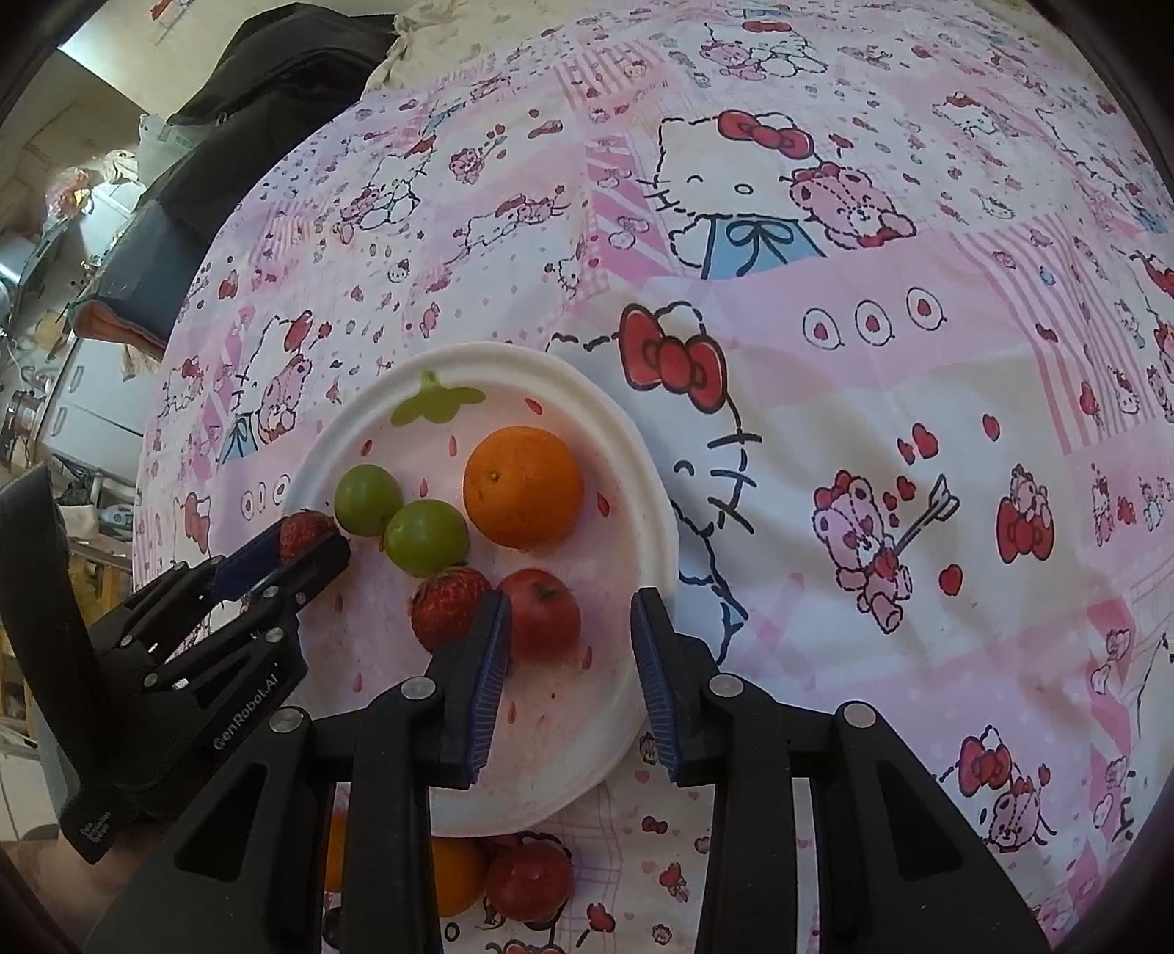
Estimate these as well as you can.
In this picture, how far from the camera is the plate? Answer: 14.2 centimeters
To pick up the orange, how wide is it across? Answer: 4.2 centimeters
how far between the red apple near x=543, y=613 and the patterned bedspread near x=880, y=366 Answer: 13.8 centimeters
